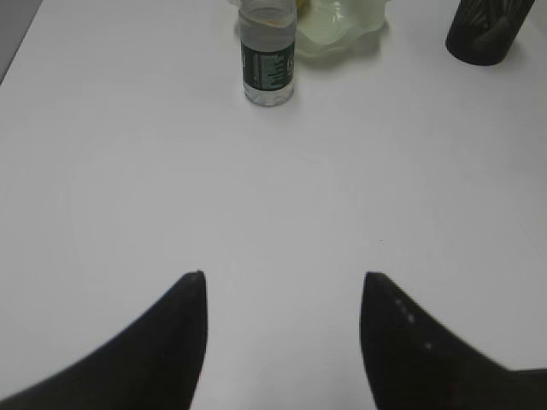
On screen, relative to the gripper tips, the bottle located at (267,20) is higher.
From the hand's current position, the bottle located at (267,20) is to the left.
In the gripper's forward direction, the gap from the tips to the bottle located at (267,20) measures 34.1 centimetres.
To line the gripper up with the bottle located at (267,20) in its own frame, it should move 1.1 centimetres left and 7.9 centimetres up.
